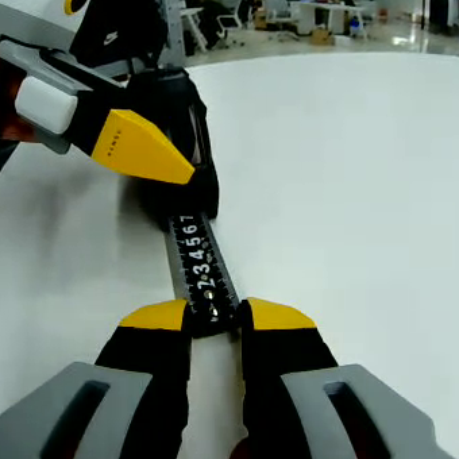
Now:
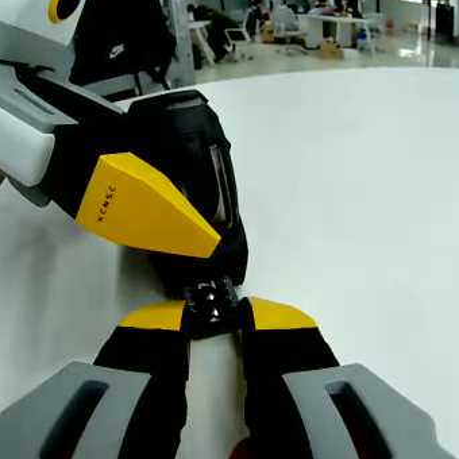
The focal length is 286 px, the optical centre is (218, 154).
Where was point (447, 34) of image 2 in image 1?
[441, 23]
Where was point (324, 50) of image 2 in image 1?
[316, 37]
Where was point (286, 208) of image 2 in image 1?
[260, 165]
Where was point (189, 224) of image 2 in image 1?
[172, 158]
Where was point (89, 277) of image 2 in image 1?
[94, 222]
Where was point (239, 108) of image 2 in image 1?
[225, 87]
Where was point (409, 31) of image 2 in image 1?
[403, 20]
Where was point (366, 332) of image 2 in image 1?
[323, 259]
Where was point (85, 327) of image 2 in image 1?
[90, 259]
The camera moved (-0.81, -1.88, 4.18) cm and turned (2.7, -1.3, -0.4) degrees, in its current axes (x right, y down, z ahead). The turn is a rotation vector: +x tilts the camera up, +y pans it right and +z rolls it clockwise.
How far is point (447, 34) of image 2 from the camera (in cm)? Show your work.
Same point in image 1: (441, 23)
Lens distortion: too large to triangulate
Estimated depth ≈ 371.2 cm
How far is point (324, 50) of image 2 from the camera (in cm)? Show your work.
Same point in image 1: (316, 37)
Lens distortion: too large to triangulate
Estimated depth ≈ 402.8 cm
